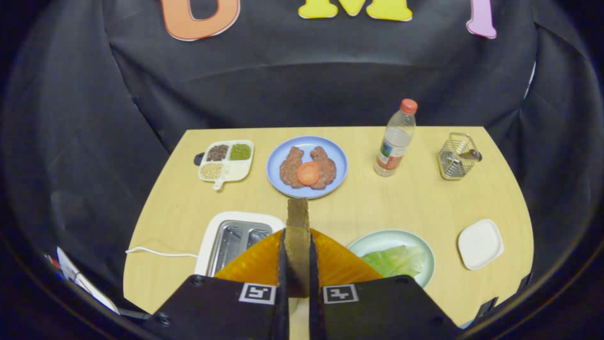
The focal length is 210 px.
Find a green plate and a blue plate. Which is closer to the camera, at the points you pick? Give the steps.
Green plate: at (380, 240), depth ≈ 34.9 cm
Blue plate: at (306, 143), depth ≈ 57.9 cm
Depths: 34.9 < 57.9
Closer to the camera: green plate
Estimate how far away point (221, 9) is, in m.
0.448
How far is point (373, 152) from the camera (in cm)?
56.2
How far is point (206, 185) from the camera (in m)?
0.494
